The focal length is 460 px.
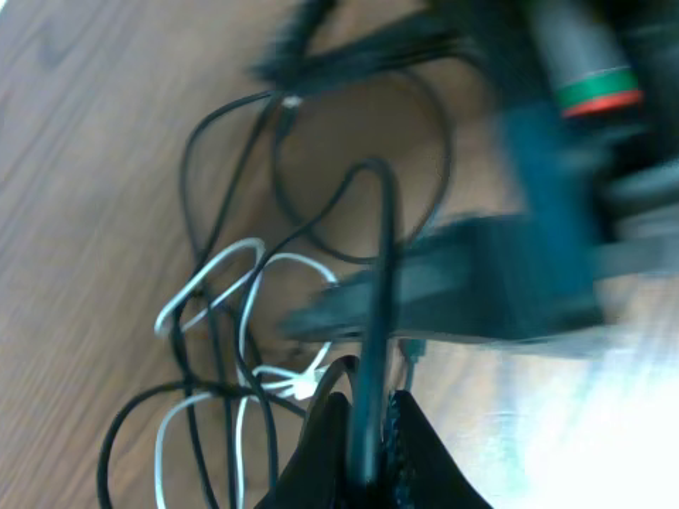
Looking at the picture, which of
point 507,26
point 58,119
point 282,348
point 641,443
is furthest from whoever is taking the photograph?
point 58,119

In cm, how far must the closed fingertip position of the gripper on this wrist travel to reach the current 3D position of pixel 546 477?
21.6

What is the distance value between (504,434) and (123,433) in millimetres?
255

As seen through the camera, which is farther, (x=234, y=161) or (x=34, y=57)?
(x=34, y=57)

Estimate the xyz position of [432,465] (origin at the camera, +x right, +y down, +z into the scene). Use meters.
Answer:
(0.013, 0.029, 0.063)

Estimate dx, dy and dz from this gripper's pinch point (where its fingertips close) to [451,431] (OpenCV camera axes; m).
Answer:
(0.062, 0.073, 0.177)

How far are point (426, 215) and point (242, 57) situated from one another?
0.203 meters

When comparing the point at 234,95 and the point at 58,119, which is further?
the point at 58,119

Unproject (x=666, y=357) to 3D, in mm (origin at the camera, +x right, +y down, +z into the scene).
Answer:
(189, 59, 251)

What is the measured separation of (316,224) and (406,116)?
10.1cm

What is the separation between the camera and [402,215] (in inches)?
12.21

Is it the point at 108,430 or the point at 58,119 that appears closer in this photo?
the point at 108,430

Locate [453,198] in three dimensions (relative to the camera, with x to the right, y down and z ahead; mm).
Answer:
(77, -38, 304)

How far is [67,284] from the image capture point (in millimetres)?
367

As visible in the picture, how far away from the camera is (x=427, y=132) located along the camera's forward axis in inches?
12.58

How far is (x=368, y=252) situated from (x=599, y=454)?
0.182m

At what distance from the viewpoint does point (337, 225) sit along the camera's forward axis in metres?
0.321

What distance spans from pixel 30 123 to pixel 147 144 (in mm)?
124

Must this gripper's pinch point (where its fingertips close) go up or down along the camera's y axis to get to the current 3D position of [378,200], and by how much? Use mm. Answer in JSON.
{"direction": "up", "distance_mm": 71}

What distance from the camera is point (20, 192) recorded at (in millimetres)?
400

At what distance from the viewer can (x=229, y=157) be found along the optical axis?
356 millimetres

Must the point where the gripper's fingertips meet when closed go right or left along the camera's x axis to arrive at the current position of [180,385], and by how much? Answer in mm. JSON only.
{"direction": "left", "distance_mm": 115}

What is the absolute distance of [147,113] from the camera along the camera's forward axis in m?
0.386

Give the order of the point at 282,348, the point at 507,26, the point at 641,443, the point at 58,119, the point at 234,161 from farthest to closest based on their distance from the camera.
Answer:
the point at 58,119 → the point at 234,161 → the point at 282,348 → the point at 641,443 → the point at 507,26

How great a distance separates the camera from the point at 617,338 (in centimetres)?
25.9

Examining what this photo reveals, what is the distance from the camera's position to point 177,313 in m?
0.337

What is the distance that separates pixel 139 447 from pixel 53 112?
292 millimetres
